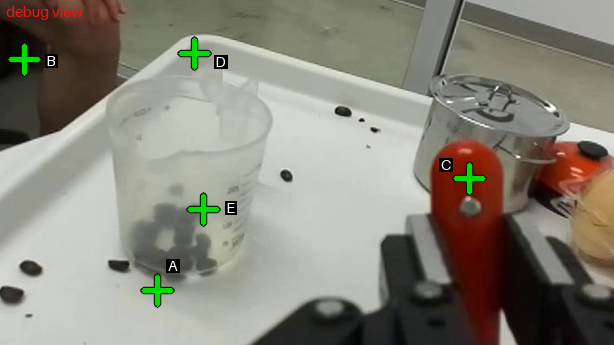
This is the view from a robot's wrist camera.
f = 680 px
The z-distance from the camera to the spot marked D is 560 mm.
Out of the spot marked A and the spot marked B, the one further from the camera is the spot marked B.
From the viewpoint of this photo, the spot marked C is 162 mm away.
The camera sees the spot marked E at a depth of 334 mm.
